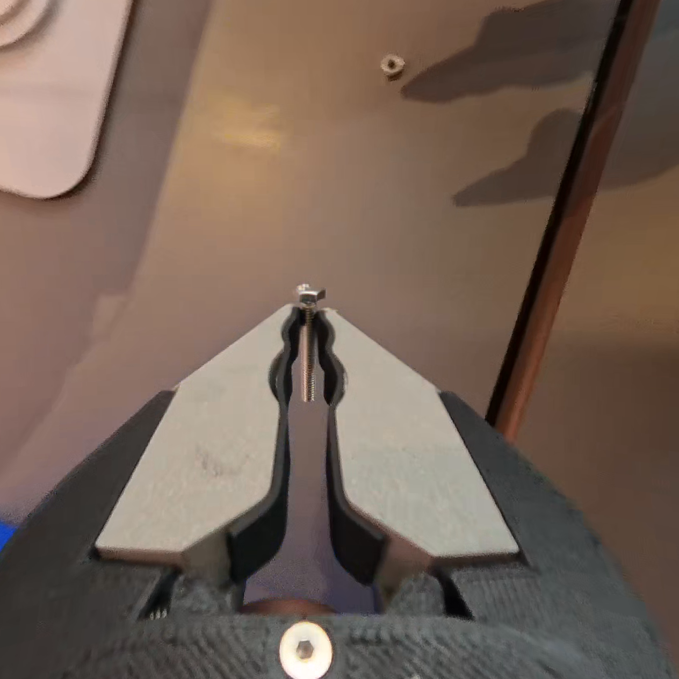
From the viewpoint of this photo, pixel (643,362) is 26.5 cm away.
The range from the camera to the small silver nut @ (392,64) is 25.6 cm.
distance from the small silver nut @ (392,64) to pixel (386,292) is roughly 13.1 cm
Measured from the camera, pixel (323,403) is 26.0 cm away.
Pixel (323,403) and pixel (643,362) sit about 18.8 cm from each other.
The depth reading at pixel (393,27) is 25.6 cm.
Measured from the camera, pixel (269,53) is 25.4 cm away.
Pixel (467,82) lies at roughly 25.8 cm from the camera.
